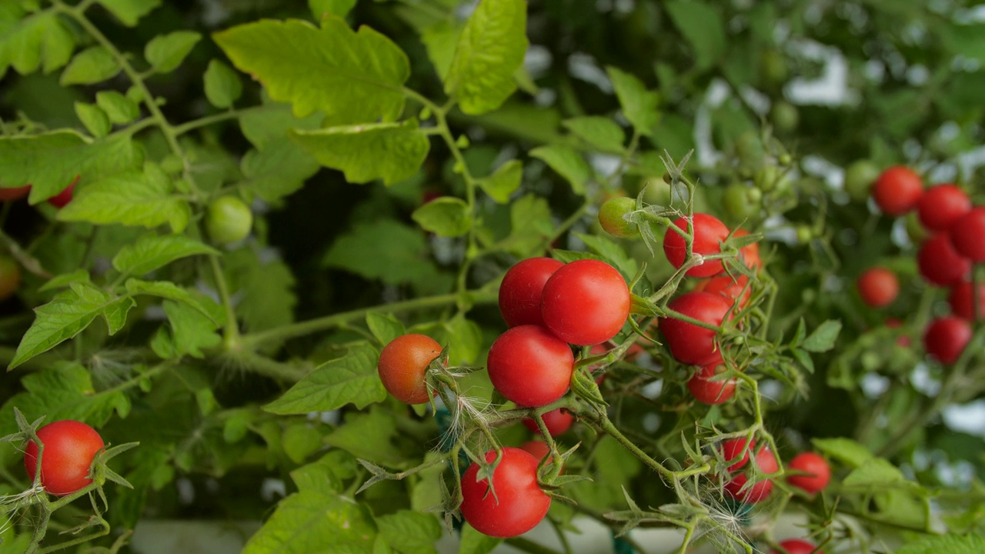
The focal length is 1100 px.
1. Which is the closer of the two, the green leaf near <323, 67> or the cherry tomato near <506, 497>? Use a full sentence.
Out of the green leaf near <323, 67> and the cherry tomato near <506, 497>, closest to the camera is the cherry tomato.
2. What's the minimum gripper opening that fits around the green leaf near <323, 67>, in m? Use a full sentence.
The physical width of the green leaf near <323, 67> comes out to 0.032 meters.
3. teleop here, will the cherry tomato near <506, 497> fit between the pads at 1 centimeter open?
no
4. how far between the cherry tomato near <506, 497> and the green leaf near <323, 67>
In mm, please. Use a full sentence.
The segment joining the cherry tomato near <506, 497> and the green leaf near <323, 67> has a length of 151 millimeters.
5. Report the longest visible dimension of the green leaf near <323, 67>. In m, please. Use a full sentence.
The true length of the green leaf near <323, 67>, not its pixel size, is 0.063 meters.
